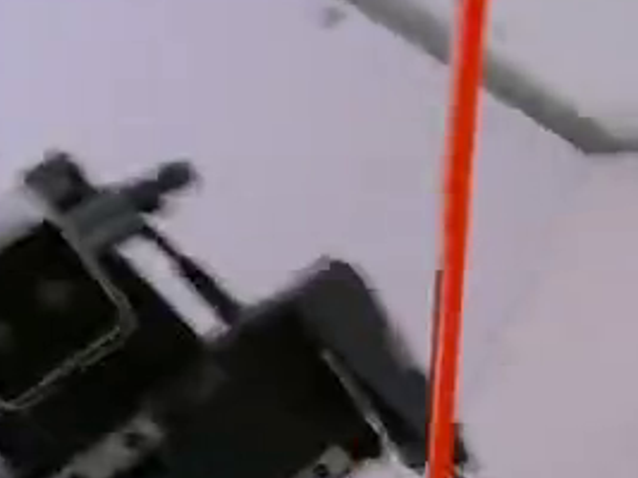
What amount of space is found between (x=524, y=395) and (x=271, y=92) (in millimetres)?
369

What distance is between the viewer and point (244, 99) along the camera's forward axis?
911mm

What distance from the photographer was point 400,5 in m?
0.931

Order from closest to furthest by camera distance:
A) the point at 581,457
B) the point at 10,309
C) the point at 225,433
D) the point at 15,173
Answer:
the point at 10,309, the point at 225,433, the point at 581,457, the point at 15,173

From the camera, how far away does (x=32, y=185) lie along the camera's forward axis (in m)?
0.256

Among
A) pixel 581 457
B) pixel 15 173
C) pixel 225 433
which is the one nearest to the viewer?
pixel 225 433

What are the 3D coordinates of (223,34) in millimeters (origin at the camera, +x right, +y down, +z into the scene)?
(-85, -185, 906)

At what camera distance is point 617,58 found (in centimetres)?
75.7

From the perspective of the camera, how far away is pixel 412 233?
938 millimetres

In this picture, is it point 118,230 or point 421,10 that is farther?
point 421,10

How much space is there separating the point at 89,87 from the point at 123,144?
57mm

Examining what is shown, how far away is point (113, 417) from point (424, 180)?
69.8 centimetres

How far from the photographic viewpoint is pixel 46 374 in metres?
0.257

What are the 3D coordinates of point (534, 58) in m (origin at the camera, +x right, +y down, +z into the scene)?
(0.198, -0.164, 0.867)

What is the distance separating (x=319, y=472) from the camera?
284mm

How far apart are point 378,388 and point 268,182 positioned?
0.697 meters

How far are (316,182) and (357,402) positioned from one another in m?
0.650

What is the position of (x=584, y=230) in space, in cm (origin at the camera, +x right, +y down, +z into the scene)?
(25.7, -0.8, 89.6)

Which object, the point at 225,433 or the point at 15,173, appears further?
the point at 15,173

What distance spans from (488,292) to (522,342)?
0.241ft

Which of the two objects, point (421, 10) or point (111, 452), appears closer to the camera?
point (111, 452)

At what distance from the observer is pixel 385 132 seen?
0.932 metres

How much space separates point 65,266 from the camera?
0.256 m
